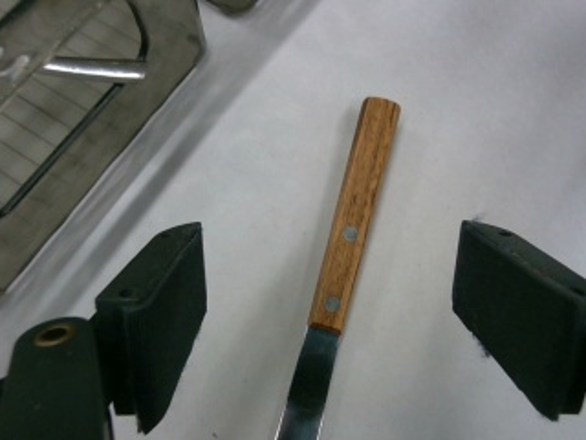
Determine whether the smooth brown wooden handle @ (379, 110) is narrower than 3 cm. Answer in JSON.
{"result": true}

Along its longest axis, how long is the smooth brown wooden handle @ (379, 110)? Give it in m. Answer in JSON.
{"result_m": 0.10}

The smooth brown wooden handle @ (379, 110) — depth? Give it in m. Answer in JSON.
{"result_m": 0.17}

